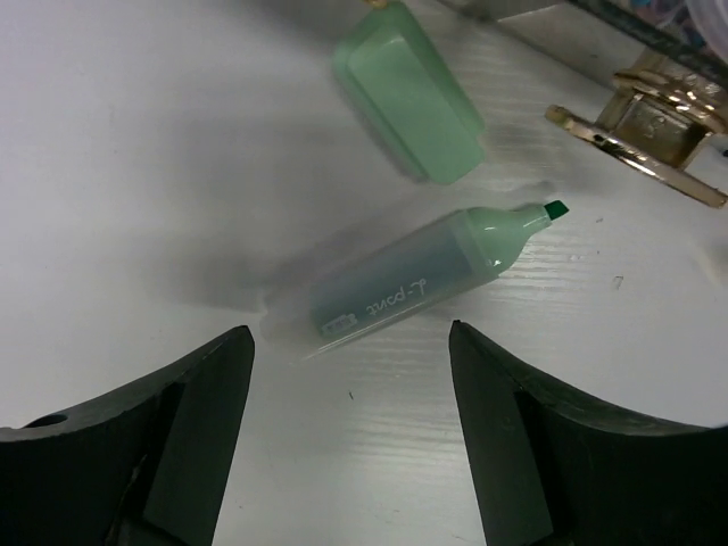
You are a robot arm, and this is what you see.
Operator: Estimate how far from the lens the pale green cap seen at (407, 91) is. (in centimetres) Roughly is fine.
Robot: 11 centimetres
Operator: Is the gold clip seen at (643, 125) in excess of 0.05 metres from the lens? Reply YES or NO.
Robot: YES
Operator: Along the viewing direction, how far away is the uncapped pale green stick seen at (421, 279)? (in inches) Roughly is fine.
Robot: 6 inches
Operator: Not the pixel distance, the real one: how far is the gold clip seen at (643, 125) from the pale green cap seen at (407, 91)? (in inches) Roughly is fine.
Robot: 2 inches
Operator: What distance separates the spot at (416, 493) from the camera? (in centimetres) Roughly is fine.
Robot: 21 centimetres
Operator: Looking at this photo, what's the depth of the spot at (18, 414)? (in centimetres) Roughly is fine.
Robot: 20 centimetres
